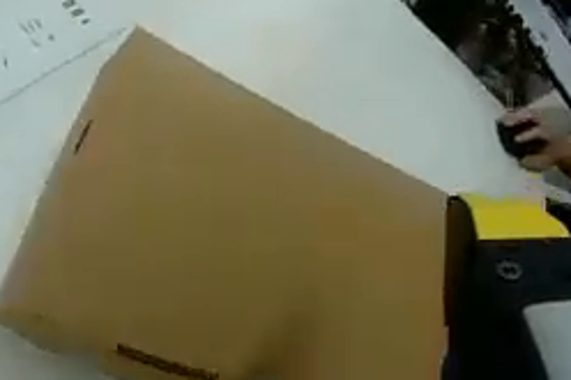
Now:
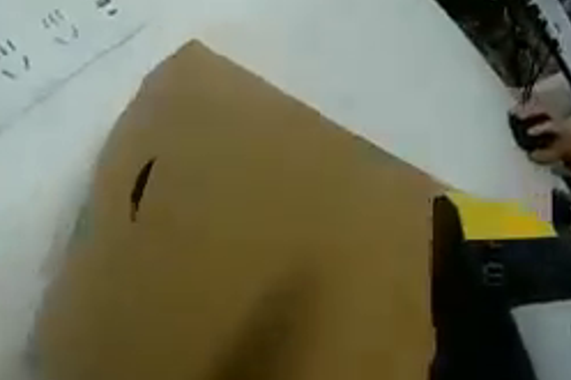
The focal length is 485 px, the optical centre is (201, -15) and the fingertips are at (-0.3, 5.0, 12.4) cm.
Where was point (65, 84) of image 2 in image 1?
[41, 80]
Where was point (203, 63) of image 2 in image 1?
[147, 48]
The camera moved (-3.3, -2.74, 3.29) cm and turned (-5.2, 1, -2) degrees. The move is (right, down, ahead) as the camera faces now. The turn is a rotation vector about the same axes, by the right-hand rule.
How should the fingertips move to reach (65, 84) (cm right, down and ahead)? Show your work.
In image 1: (41, 80)
Lens distortion: small
Without the rotation = (41, 80) rotated by (5.2, -1, 2) degrees = (31, 30)
Shift in y = 30 - 84 = -54 px
Pixels from centre = 30 - (-15) = 45 px
Depth = (focal length · move down - pixels from centre · move ahead) / shift = (485 · (-2.74) - 45 · 3.29) / (-54) = (-1328.9 - 148.05) / (-54) = -1476.95 / (-54) = 27.4 cm
Right of the camera ≈ -8.0 cm
Down from the camera ≈ 5.8 cm
Offset = (right, down, depth) - fingertips = (-8.0, 5.8, 27.4) - (-0.3, 5.0, 12.4) = (-7.7, 0.8, 15.0) cm
Between the fingers? no
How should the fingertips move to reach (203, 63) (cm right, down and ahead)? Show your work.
In image 1: (147, 48)
Lens distortion: small
Without the rotation = (147, 48) rotated by (5.2, -1, 2) degrees = (137, 2)
Shift in x = 137 - 203 = -66 px
Pixels from centre = 137 - 201 = -64 px
Depth = (focal length · move right - pixels from centre · move ahead) / shift = (485 · (-3.3) - (-64) · 3.29) / (-66) = (-1600.5 - (-210.56)) / (-66) = -1389.94 / (-66) = 21.1 cm
Right of the camera = (x - centre x) · depth / focal length = (203 - 201) · 21.1 / 485 = 0.1 cm
Down from the camera = (y - centre y) · depth / focal length = (63 - (-15)) · 21.1 / 485 = 3.4 cm
Offset = (right, down, depth) - fingertips = (0.1, 3.4, 21.1) - (-0.3, 5.0, 12.4) = (0.4, -1.6, 8.7) cm
Between the fingers? no
